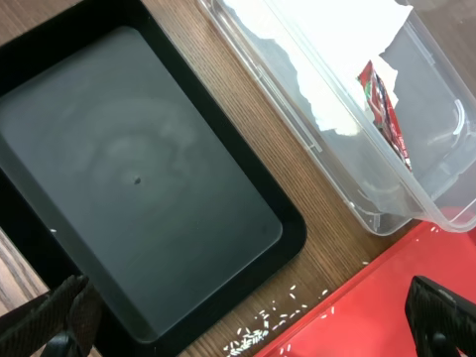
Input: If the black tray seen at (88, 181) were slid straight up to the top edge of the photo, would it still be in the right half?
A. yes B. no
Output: B
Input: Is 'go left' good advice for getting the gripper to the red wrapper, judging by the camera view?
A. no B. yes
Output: A
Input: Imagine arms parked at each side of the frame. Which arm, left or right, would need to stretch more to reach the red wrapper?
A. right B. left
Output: B
